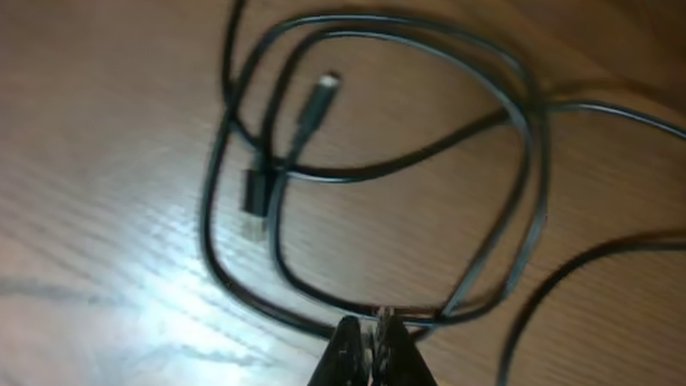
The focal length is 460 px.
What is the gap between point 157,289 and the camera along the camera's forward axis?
9.26 inches

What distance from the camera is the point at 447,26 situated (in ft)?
0.695

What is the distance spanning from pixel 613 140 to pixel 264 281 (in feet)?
0.613

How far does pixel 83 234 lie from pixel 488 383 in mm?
221

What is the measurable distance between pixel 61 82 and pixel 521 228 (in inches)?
9.25

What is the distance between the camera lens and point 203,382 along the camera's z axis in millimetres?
242

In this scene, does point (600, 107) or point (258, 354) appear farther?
point (258, 354)

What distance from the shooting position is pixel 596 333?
0.232 m

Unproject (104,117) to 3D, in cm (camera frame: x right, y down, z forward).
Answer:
(-11.4, -3.6, 22.4)

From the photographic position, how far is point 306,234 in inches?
9.02

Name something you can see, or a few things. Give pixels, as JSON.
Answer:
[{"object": "black cable", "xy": [534, 172]}]

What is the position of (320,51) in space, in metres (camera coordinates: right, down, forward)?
(-0.010, -0.067, 0.217)

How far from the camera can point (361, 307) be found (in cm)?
23.4

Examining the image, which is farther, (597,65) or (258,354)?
(258,354)

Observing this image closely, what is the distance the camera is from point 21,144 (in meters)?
0.227

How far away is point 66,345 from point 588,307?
0.271 metres

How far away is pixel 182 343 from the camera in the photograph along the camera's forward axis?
9.41 inches
